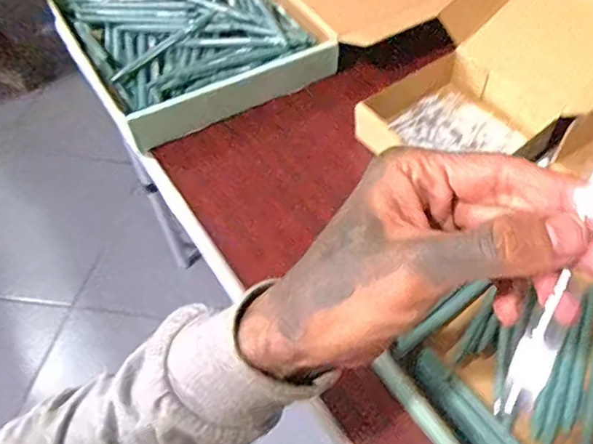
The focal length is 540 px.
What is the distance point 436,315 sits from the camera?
457 mm

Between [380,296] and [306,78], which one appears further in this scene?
[306,78]

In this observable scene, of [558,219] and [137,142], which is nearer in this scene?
[558,219]

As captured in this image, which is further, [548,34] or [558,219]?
[548,34]

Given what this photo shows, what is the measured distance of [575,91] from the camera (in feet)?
1.778

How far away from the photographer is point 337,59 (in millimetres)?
634

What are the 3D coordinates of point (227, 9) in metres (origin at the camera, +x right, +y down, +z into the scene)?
(-0.084, -0.266, 0.665)

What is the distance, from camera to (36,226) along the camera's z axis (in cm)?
147.7

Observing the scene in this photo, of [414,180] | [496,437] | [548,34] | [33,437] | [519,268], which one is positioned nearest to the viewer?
[519,268]

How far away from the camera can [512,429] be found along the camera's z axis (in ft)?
1.359

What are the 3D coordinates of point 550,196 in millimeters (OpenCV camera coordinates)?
(97, -9, 193)

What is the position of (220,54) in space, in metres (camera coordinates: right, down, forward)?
(-0.087, -0.201, 0.641)

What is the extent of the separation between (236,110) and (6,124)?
96.8 cm

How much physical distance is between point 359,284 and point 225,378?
8.6 cm

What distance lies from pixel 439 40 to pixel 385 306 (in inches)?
19.92

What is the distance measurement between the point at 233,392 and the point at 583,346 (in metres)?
0.328

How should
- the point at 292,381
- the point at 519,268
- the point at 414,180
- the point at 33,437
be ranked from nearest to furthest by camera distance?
1. the point at 519,268
2. the point at 414,180
3. the point at 292,381
4. the point at 33,437

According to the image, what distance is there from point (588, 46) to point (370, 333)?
1.692ft

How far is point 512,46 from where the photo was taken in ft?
1.907

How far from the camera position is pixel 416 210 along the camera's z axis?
21.2 cm

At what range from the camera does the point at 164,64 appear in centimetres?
64.2

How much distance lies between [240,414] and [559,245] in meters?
0.166

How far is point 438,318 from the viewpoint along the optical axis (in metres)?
0.456
